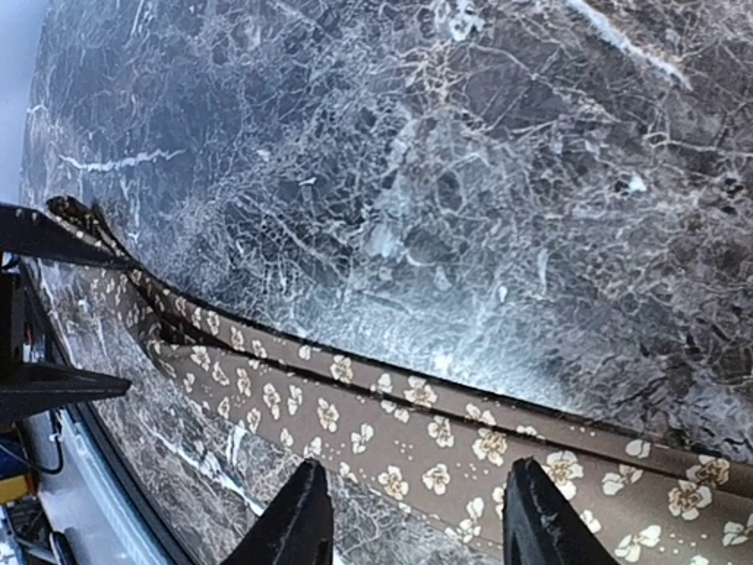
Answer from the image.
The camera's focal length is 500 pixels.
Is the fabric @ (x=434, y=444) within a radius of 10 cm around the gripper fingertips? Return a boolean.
true
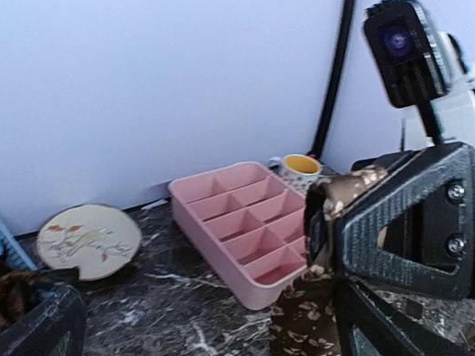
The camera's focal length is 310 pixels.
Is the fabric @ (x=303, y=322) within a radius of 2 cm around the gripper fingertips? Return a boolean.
false
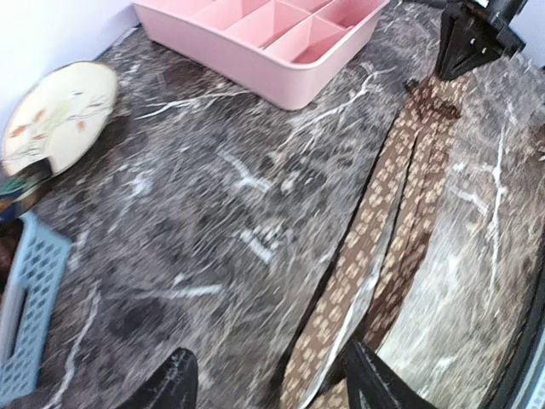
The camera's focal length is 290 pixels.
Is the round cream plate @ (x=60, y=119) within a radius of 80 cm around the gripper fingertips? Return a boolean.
true
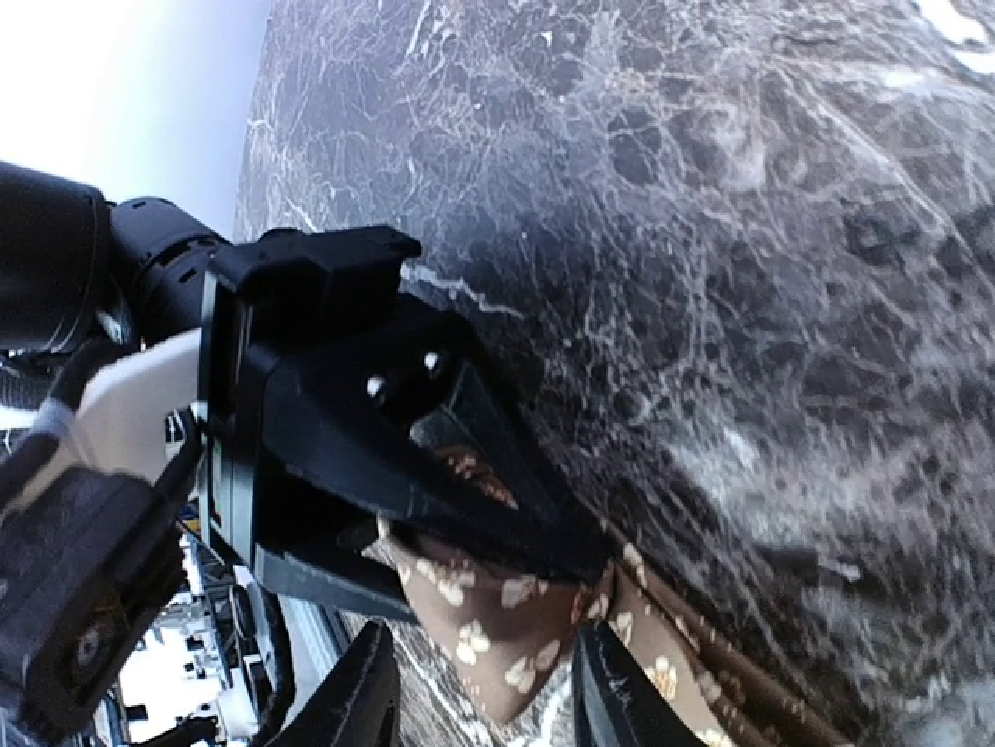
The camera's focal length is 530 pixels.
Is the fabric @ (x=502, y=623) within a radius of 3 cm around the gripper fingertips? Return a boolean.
true
